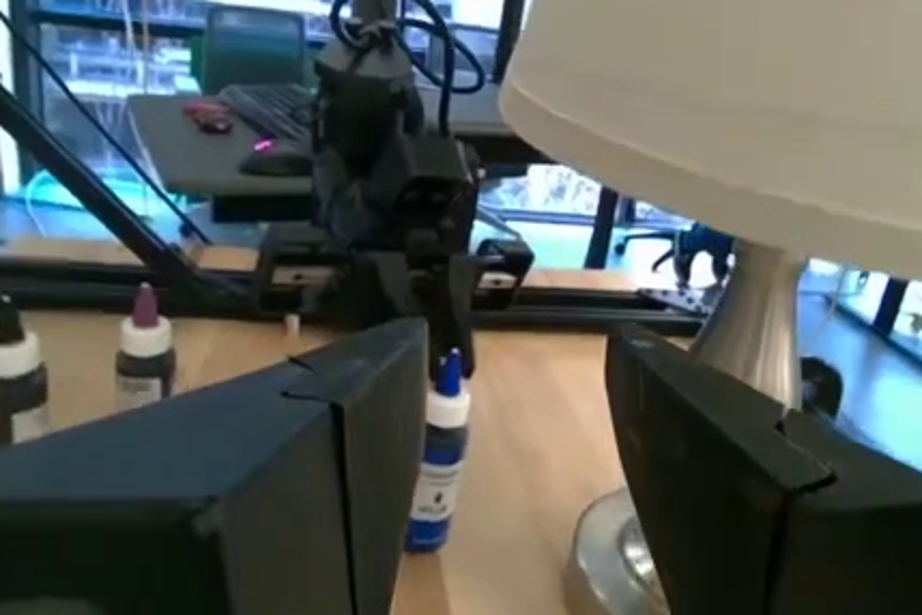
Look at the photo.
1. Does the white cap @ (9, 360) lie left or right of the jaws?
left
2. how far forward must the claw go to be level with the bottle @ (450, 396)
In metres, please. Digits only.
0.224
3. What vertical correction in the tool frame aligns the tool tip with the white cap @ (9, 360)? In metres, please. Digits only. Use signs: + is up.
-0.137
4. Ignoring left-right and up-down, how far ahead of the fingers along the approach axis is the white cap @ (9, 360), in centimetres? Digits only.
22.1
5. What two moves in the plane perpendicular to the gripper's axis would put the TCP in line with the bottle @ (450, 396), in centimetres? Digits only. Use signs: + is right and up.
[-1.7, -16.0]
